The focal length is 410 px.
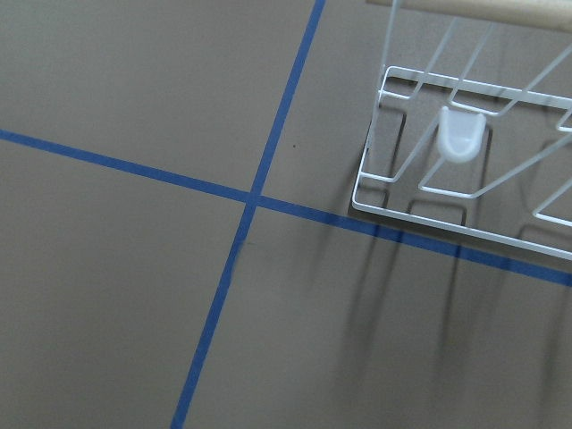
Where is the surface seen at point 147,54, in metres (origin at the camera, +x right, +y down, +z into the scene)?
(-0.140, -0.160, 0.417)

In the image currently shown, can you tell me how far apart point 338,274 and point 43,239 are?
27.0 centimetres

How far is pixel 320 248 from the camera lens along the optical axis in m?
0.344

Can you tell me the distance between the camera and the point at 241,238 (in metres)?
0.355

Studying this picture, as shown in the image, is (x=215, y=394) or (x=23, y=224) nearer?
(x=215, y=394)

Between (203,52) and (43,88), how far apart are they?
0.171 metres

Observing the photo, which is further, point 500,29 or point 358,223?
point 500,29

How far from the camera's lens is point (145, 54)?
0.417 metres

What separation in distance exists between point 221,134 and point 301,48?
0.114 m

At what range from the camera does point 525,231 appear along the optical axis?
326 mm

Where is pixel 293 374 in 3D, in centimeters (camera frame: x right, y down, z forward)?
(0.5, 12.6, 32.1)

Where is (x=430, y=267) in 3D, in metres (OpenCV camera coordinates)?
(0.114, 0.043, 0.328)

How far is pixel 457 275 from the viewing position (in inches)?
12.76

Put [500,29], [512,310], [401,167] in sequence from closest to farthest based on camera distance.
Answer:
1. [512,310]
2. [401,167]
3. [500,29]

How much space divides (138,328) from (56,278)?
0.092 m

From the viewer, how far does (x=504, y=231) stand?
32.8cm

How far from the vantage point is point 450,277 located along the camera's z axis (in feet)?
1.064

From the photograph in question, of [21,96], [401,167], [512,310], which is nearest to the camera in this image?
[512,310]

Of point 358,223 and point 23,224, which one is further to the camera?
point 23,224

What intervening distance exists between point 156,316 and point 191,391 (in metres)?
0.066

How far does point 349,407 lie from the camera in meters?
0.310

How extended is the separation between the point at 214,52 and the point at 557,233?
0.343 m

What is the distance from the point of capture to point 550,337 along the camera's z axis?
304 mm
